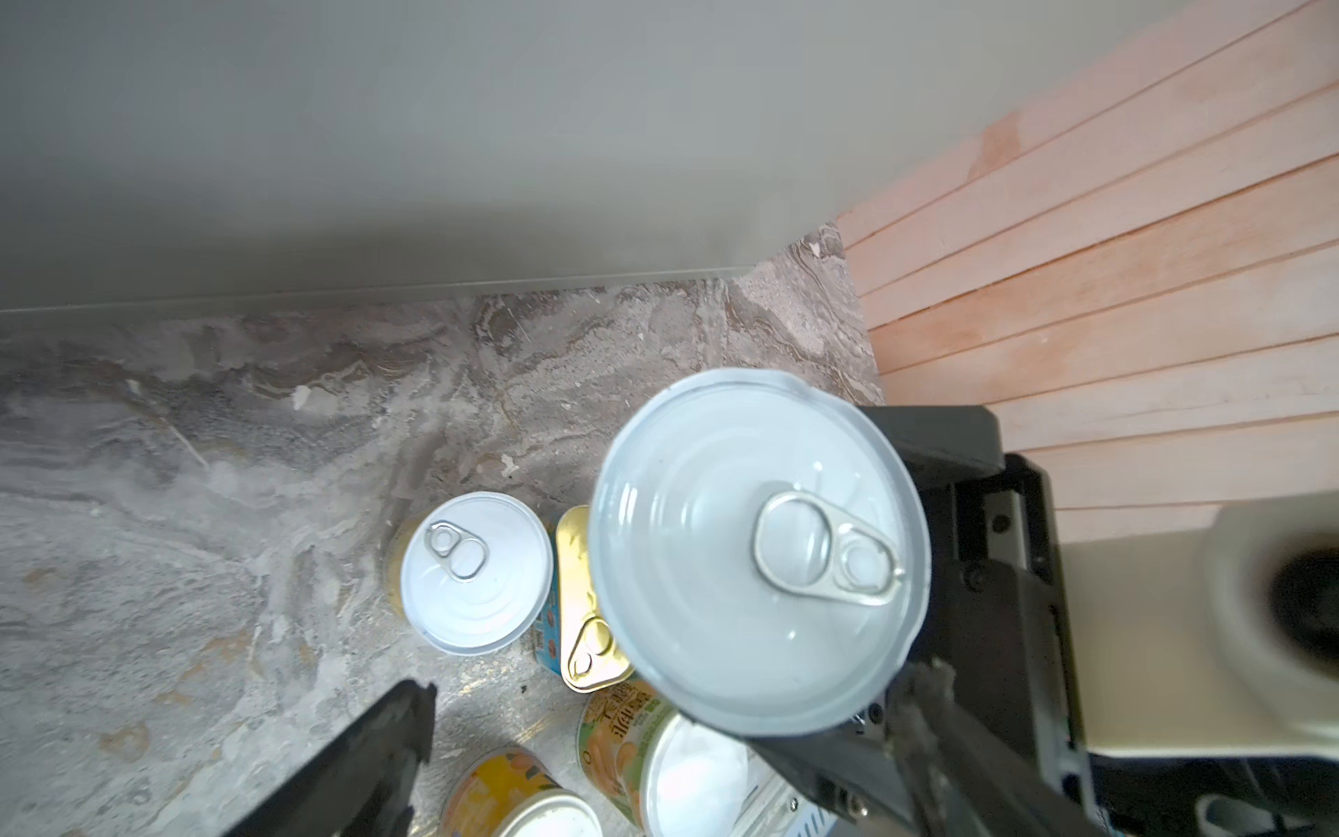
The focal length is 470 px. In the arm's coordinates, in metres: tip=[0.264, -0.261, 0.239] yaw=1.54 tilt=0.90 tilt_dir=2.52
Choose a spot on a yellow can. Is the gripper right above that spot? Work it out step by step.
Yellow can: pixel (509, 800)
Spot straight below the gripper: (449, 620)
Error right in the picture: about 0.039 m
Error up in the picture: about -0.083 m
Picture right, in the arm's axes = (cos(yaw), sin(yaw)) = (cos(1.54), sin(1.54)) = (0.031, 1.000)
Picture up, in the arm's axes = (-sin(yaw), cos(yaw)) = (-1.000, 0.031)
Move = error right * picture right + error up * picture up = 0.039 * (0.031, 1.000) + (-0.083) * (-1.000, 0.031) = (0.084, 0.036) m
Target = tip + move = (0.264, -0.261) + (0.084, 0.036) = (0.348, -0.225) m
Distance to move = sqrt(0.084^2 + 0.036^2) = 0.091 m
Lined up (within 0.02 m)? 0.091 >= 0.02, so no
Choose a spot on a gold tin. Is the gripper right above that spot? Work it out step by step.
Gold tin: pixel (593, 664)
Spot straight below the gripper: (449, 620)
Error right in the picture: about 0.086 m
Error up in the picture: about -0.029 m
Picture right, in the arm's axes = (cos(yaw), sin(yaw)) = (cos(1.54), sin(1.54)) = (0.031, 1.000)
Picture up, in the arm's axes = (-sin(yaw), cos(yaw)) = (-1.000, 0.031)
Move = error right * picture right + error up * picture up = 0.086 * (0.031, 1.000) + (-0.029) * (-1.000, 0.031) = (0.032, 0.085) m
Target = tip + move = (0.264, -0.261) + (0.032, 0.085) = (0.296, -0.176) m
Distance to move = sqrt(0.032^2 + 0.085^2) = 0.091 m
Lined up (within 0.02 m)? 0.091 >= 0.02, so no
